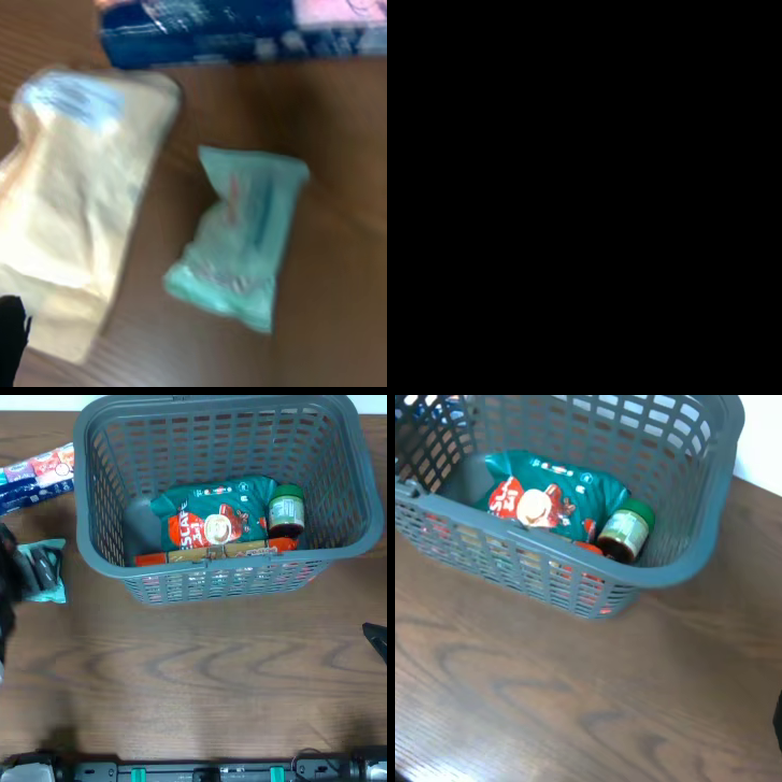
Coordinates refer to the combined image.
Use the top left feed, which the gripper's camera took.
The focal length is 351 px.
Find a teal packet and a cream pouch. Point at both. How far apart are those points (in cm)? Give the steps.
Teal packet: pixel (239, 237), depth ≈ 23.6 cm
Cream pouch: pixel (43, 204), depth ≈ 24.5 cm
Offset in the image plane ≈ 13.8 cm
Depth offset = 24.5 - 23.6 = 0.9 cm
Total distance = √(offset in the image plane² + depth offset²) = √(13.8² + 0.9²) = 13.8 cm
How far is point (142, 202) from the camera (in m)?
0.289
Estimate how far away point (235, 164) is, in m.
0.251
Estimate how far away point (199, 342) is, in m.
0.261
